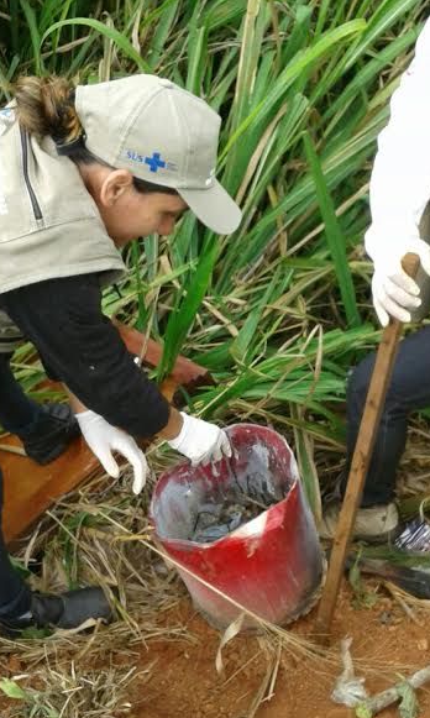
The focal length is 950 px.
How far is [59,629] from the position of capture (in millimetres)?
1949

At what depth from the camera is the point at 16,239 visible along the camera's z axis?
135 centimetres

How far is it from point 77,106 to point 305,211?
976 millimetres

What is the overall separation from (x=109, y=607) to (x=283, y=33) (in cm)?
143

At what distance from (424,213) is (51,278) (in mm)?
637

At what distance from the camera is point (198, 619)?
196cm

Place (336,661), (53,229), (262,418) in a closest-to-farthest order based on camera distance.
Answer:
(53,229) → (336,661) → (262,418)

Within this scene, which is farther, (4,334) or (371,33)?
(371,33)

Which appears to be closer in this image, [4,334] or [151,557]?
[4,334]

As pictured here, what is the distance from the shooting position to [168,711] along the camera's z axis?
1.81 meters

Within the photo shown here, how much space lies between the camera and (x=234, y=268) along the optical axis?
2295 mm

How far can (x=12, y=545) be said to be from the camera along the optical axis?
211 cm

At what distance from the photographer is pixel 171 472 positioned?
1.87 m

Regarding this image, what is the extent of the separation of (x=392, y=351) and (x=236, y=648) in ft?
2.49

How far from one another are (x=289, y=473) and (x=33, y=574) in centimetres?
64

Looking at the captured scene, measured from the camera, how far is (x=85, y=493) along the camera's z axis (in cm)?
214

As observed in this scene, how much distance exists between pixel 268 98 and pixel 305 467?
32.4 inches

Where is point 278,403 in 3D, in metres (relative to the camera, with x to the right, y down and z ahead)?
(0.14, 0.10, 2.14)

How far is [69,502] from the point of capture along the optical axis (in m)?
2.14

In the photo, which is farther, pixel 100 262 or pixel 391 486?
pixel 391 486

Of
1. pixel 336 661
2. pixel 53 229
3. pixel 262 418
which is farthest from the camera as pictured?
pixel 262 418

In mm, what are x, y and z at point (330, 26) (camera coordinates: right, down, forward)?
(290, -834, 2392)

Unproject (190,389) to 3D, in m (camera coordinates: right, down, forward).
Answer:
(-0.05, 0.07, 2.17)
